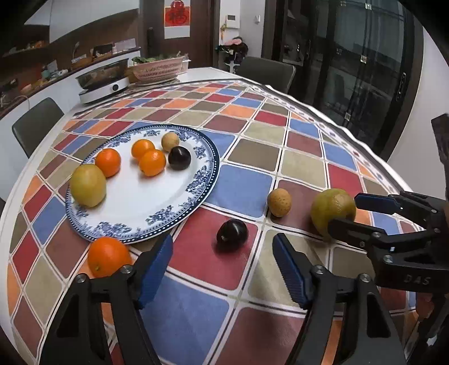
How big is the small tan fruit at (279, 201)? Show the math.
Actual size ~ 2.7 cm
Opposite edges: (273, 189), (286, 214)
Apparent size = sqrt((286 - 273)**2 + (214 - 189)**2) = 28 px
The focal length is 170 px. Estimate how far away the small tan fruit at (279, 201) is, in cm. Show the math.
Distance = focal length * actual size / apparent size = 170 * 2.7 / 28 = 16.4 cm
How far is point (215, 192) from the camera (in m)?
0.189
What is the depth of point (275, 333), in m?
0.094
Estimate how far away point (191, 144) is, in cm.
23.8
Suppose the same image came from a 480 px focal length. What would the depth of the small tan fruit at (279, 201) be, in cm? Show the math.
Distance = focal length * actual size / apparent size = 480 * 2.7 / 28 = 46.3 cm
